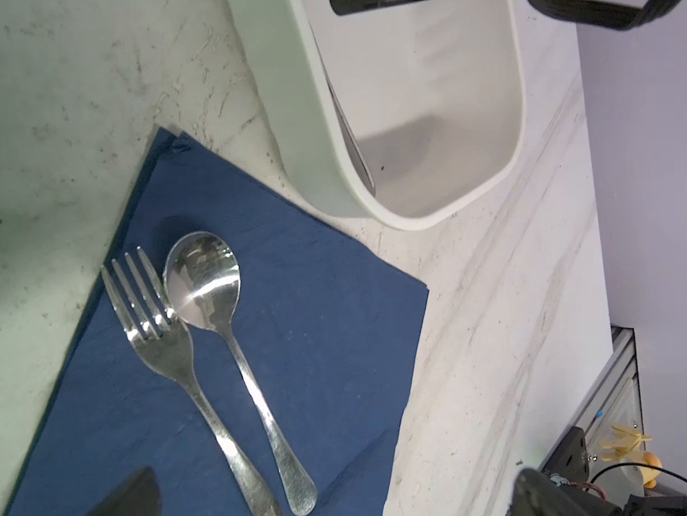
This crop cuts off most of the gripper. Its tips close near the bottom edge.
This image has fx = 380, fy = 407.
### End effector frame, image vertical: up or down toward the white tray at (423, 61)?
Up.

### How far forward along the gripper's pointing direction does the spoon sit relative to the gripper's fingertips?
99 millimeters.

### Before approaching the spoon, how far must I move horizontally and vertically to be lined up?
63 millimeters to the left and 7 millimeters up.

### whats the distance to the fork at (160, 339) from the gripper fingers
118 millimeters.

